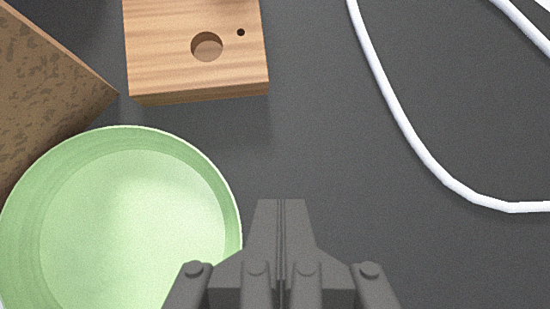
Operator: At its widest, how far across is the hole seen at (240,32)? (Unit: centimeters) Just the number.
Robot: 0.5
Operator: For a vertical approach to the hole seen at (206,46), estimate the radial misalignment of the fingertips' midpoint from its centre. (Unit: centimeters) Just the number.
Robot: 10.3
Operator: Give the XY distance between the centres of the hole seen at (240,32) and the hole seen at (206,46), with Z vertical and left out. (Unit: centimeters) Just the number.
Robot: 2.2
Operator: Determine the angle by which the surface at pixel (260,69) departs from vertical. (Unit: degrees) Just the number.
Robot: 90
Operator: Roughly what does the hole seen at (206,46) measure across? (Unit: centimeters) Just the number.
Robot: 1.9
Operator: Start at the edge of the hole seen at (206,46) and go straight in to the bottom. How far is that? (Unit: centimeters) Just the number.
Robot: 1.2
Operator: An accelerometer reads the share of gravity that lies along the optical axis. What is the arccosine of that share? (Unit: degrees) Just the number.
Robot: 8
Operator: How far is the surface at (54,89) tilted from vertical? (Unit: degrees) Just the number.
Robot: 0
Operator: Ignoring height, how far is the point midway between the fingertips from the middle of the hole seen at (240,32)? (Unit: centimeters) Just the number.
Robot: 10.7
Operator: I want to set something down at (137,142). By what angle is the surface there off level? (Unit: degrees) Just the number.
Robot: 60
